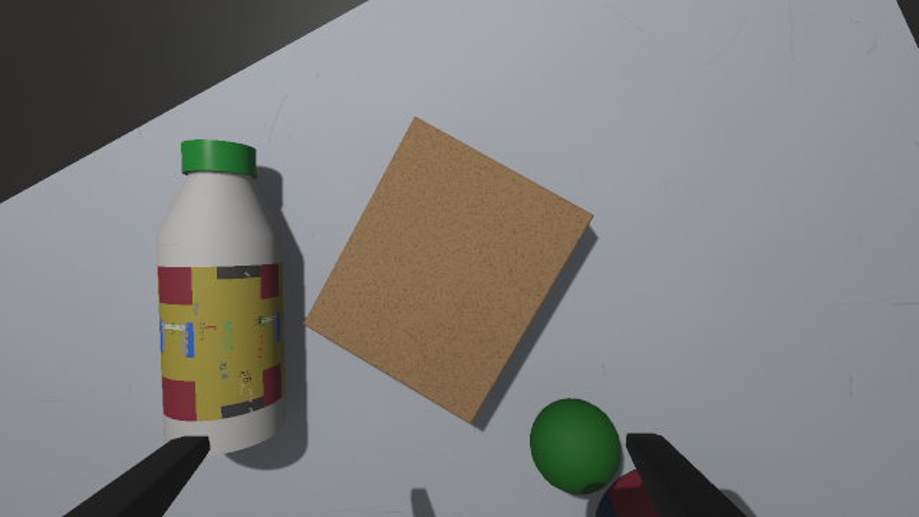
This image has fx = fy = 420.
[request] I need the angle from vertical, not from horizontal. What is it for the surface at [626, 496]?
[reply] 0 degrees
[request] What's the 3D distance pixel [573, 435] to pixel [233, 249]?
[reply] 16.2cm
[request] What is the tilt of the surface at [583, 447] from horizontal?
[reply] 24 degrees
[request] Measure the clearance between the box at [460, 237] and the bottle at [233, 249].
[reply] 1.1cm
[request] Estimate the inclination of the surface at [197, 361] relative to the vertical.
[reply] 80 degrees
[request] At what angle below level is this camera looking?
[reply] 84 degrees
